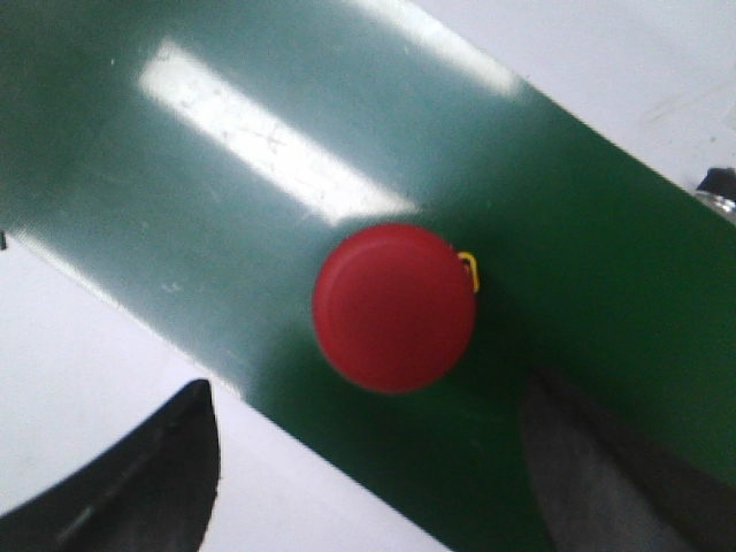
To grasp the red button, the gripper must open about 42 mm.
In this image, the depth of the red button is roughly 143 mm.
